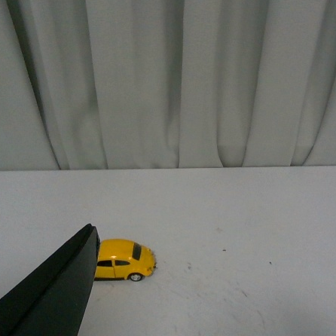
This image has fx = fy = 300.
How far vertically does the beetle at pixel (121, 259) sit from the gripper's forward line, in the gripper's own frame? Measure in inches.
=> 7.6 inches down
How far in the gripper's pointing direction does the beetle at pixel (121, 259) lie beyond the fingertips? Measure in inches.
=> 6.1 inches
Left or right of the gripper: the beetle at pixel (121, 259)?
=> left
